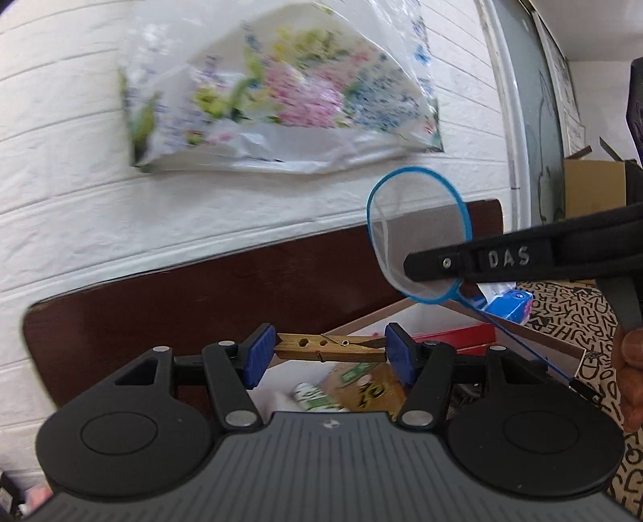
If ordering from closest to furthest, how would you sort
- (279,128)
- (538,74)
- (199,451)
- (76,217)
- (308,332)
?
(199,451), (76,217), (279,128), (308,332), (538,74)

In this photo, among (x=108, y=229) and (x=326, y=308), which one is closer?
(x=108, y=229)

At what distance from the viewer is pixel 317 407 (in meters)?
0.266

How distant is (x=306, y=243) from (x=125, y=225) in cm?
19.8

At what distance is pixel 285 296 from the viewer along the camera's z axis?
330 mm

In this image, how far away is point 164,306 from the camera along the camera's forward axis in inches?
10.06

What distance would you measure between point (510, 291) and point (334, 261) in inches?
14.05

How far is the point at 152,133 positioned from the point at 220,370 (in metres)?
0.216

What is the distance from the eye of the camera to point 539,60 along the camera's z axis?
3.323ft

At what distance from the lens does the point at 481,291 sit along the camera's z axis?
1.543ft

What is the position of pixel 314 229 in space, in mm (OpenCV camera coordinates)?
(-20, -36, 375)

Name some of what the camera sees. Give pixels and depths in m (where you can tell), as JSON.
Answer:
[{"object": "open cardboard box", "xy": [406, 309], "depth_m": 0.424}, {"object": "blue tissue box", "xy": [508, 301], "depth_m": 0.455}, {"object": "dark brown board", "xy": [201, 297], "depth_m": 0.276}, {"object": "white brick wall", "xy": [60, 161]}, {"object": "wooden clothespin", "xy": [330, 349], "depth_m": 0.138}, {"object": "small blue-rimmed net", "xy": [418, 237]}]

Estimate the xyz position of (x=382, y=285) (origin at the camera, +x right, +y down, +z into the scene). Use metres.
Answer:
(0.073, 0.037, 0.414)

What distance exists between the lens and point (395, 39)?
1.136ft

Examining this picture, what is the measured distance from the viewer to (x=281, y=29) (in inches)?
8.90

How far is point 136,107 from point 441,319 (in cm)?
45.8

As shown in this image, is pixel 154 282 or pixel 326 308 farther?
pixel 326 308

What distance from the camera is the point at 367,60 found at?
0.292m
